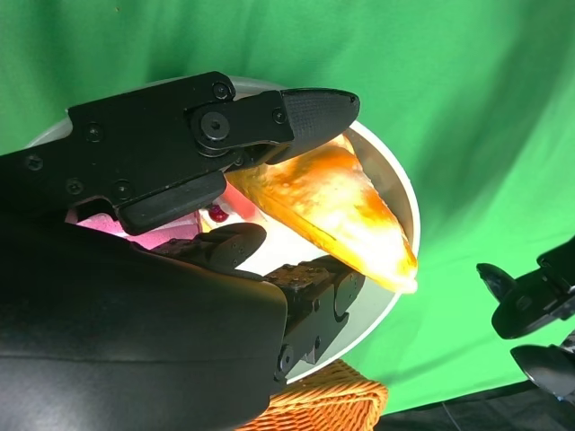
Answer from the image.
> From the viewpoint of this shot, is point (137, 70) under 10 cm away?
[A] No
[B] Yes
A
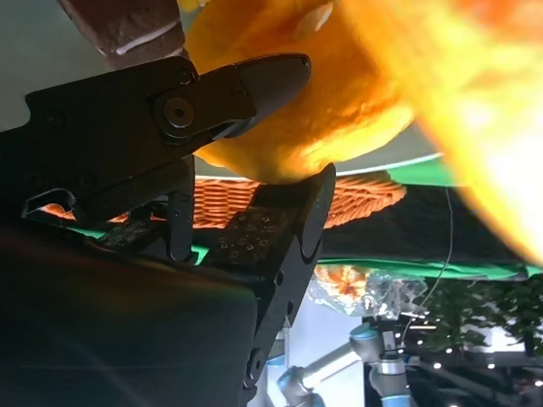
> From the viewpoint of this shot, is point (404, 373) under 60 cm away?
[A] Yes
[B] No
B
